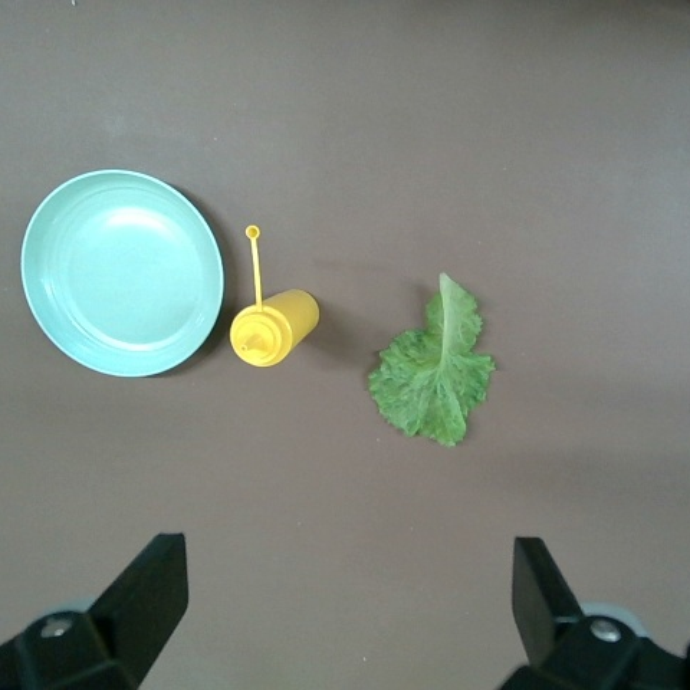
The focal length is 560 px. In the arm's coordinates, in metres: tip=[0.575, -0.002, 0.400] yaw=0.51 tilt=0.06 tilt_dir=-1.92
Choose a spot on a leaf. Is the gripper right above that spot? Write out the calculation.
Leaf: at (427, 381)
Where the gripper would land: (394, 346)
Gap right in the picture: about 0.033 m
Gap up in the picture: about -0.033 m
Picture right, in the arm's axes = (cos(yaw), sin(yaw)) = (cos(0.51), sin(0.51)) = (0.873, 0.488)
Picture up, in the arm's axes = (-sin(yaw), cos(yaw)) = (-0.488, 0.873)
Move = gap right * picture right + gap up * picture up = 0.033 * (0.873, 0.488) + (-0.033) * (-0.488, 0.873) = (0.045, -0.013) m
New position = tip + move = (0.575, -0.002) + (0.045, -0.013) = (0.620, -0.015) m
Distance to move = sqrt(0.045^2 + (-0.013)^2) = 0.047 m
Lined up (within 0.02 m)? 0.047 >= 0.02, so no
